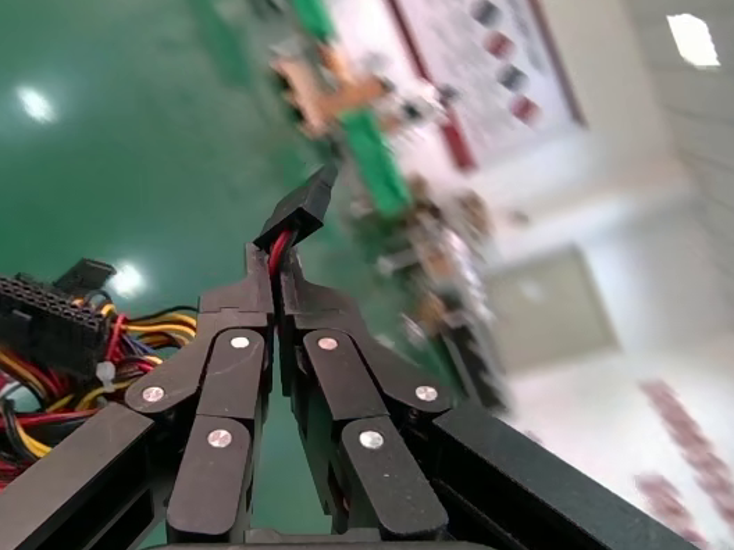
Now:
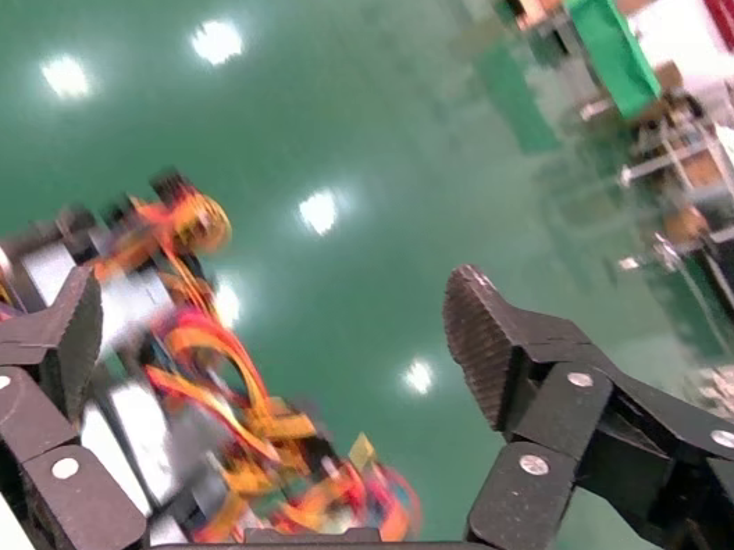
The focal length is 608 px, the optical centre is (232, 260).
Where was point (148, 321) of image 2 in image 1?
out of view
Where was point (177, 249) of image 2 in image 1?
out of view
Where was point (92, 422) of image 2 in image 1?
out of view
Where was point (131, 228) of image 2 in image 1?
out of view
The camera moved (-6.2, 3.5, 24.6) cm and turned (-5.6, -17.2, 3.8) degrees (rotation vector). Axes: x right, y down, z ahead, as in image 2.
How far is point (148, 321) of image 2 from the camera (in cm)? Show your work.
Match in image 1: out of view, so can't triangulate
Estimated depth ~ 37.1 cm
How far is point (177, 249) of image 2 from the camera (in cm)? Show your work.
Match in image 1: out of view, so can't triangulate
Estimated depth ~ 41.8 cm
